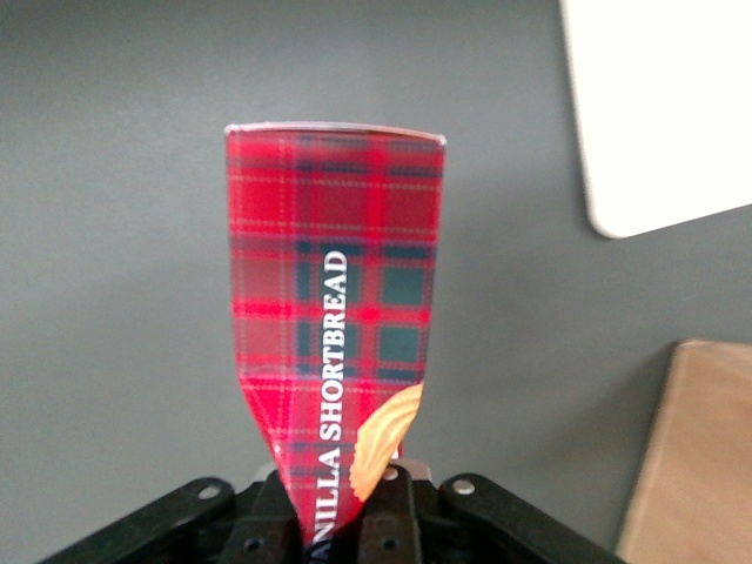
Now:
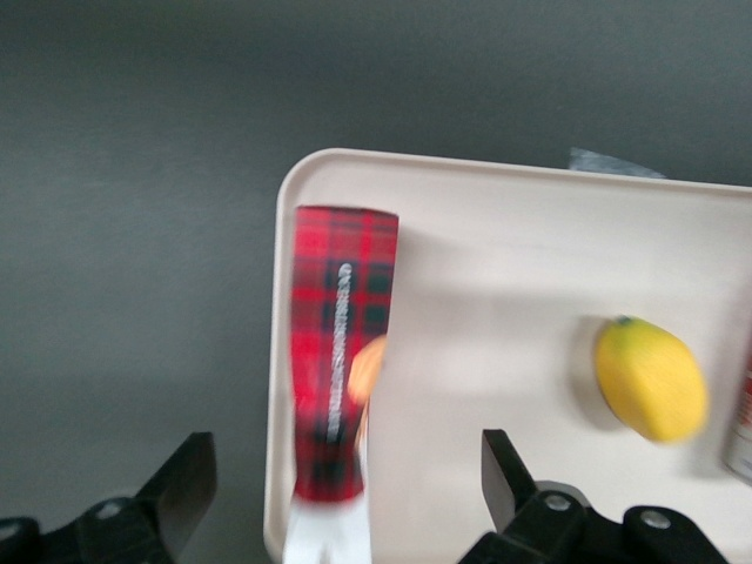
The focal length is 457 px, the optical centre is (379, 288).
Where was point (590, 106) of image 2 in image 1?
out of view
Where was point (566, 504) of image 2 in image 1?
on the gripper
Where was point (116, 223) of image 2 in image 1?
[457, 42]
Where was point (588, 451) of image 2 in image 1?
out of view
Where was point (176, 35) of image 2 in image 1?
out of view
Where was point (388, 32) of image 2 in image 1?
out of view
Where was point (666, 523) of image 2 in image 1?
on the gripper
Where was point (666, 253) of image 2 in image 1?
out of view
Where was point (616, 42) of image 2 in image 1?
out of view
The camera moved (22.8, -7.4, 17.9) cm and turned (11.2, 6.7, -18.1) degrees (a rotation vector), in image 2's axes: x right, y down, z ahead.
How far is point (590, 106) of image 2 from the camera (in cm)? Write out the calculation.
Same point in image 1: out of view, so can't triangulate
Depth ≈ 29.5 cm
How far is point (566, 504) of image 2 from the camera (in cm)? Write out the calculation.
Same point in image 1: it moves with the camera, so can't triangulate
Depth ≈ 10.1 cm
